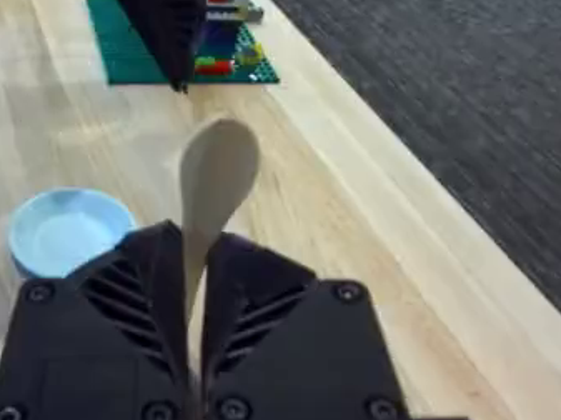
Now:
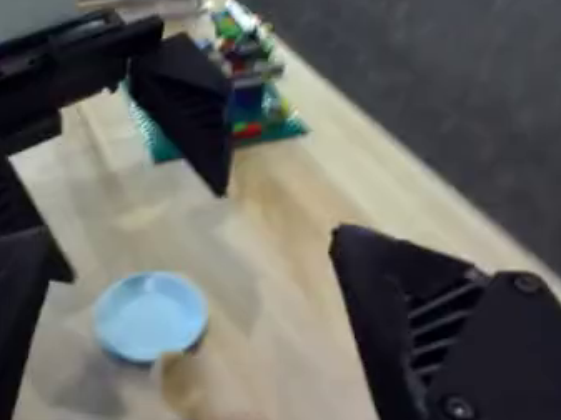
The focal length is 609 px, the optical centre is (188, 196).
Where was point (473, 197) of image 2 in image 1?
hidden
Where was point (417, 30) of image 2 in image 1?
[391, 39]
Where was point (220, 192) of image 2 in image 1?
[178, 87]
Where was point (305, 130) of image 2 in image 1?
[275, 79]
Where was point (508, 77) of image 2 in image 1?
[471, 98]
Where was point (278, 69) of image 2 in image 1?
[258, 13]
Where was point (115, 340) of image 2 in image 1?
[28, 255]
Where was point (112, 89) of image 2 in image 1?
out of view
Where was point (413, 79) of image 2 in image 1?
[381, 84]
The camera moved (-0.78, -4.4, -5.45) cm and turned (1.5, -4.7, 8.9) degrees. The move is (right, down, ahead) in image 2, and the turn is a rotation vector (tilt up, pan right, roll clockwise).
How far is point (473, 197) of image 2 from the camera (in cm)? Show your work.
Same point in image 1: hidden, so can't triangulate
Depth ≈ 187.6 cm
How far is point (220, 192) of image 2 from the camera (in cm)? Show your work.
Same point in image 1: (178, 87)
Lens distortion: small
With the camera's turn undone = (178, 87) rotated by (-1.5, 4.7, -8.9) degrees = (212, 102)
Parallax in y = 102 − 192 = -90 px
Pixels from centre = 102 − 196 = -94 px
Depth = (focal length × move down − pixels from centre × move ahead) / parallax = (609 × (-4.4) − (-94) × (-5.45)) / (-90) = (-2679.6 − 512.3) / (-90) = -3191.9 / (-90) = 35.5 cm
